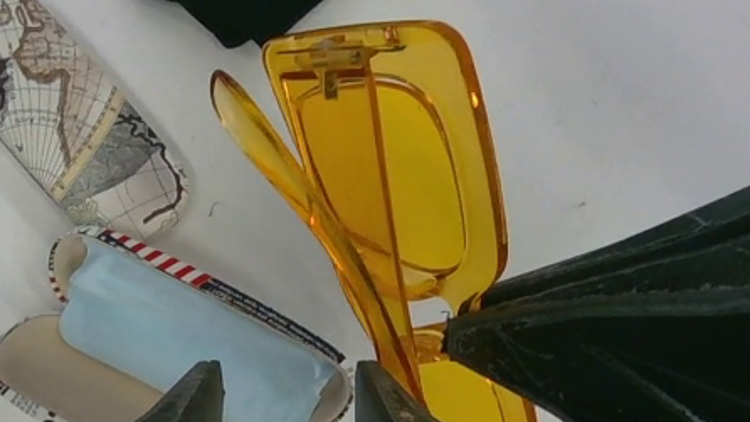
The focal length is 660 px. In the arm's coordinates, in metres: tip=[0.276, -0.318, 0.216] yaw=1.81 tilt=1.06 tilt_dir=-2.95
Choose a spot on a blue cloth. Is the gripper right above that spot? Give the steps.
Blue cloth: pixel (130, 316)
Going straight down, the gripper lands at: (260, 392)
Offset right in the image ≈ -0.063 m
Offset up in the image ≈ 0.036 m
Image right, in the arm's axes = (cos(yaw), sin(yaw)) = (cos(1.81), sin(1.81)) = (-0.237, 0.972)
Image up, in the arm's axes = (-sin(yaw), cos(yaw)) = (-0.972, -0.237)
Move = offset right · image right + offset up · image up = -0.063 · (-0.237, 0.972) + 0.036 · (-0.972, -0.237) = (-0.020, -0.070) m
Goal = tip + move = (0.276, -0.318) + (-0.020, -0.070) = (0.256, -0.388) m
Distance to move = √((-0.020)² + (-0.070)²) = 0.073 m
Lined up (within 0.02 m)? 0.073 ≥ 0.02, so no
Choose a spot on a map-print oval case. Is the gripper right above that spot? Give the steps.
Map-print oval case: pixel (37, 88)
Going straight down, the gripper lands at: (260, 392)
Offset right in the image ≈ -0.109 m
Offset up in the image ≈ 0.146 m
Image right, in the arm's axes = (cos(yaw), sin(yaw)) = (cos(1.81), sin(1.81)) = (-0.237, 0.972)
Image up, in the arm's axes = (-sin(yaw), cos(yaw)) = (-0.972, -0.237)
Move = offset right · image right + offset up · image up = -0.109 · (-0.237, 0.972) + 0.146 · (-0.972, -0.237) = (-0.116, -0.141) m
Goal = tip + move = (0.276, -0.318) + (-0.116, -0.141) = (0.160, -0.459) m
Distance to move = √((-0.116)² + (-0.141)²) = 0.183 m
Lined up (within 0.02 m)? 0.183 ≥ 0.02, so no
